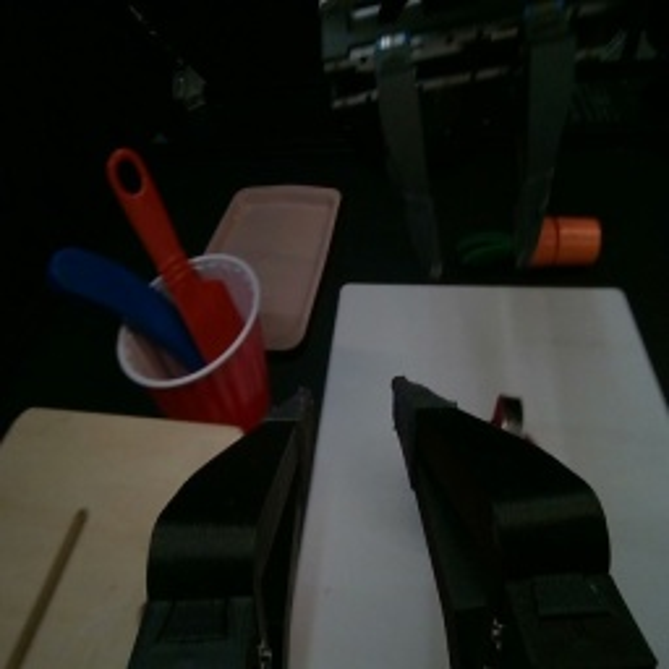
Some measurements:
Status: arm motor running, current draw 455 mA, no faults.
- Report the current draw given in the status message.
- 455 mA.
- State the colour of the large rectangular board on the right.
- White.
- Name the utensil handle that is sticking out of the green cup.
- The cup is red, not green.
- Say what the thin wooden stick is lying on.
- The light wooden board.
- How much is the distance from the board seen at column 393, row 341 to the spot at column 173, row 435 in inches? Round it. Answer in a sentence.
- A straight line from the board seen at column 393, row 341 to the spot at column 173, row 435 would be 8 inches long.
